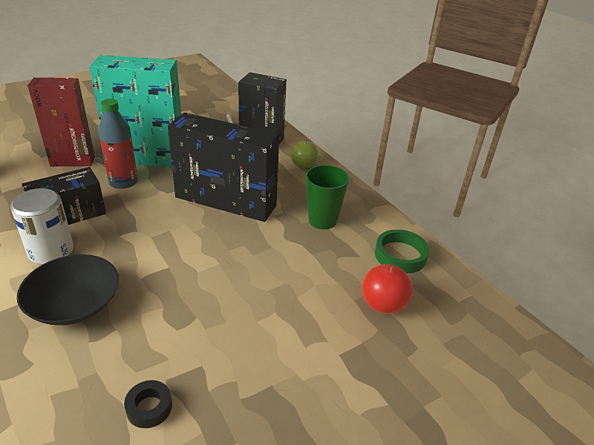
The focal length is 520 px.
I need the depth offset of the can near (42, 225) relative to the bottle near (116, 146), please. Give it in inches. -7.0
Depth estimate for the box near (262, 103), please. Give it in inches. 45.2
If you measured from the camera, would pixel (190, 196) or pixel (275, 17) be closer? pixel (190, 196)
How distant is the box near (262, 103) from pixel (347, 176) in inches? 12.5
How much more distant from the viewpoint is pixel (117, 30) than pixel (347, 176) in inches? 111.4
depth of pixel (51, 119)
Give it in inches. 40.9
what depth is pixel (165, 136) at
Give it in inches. 42.6
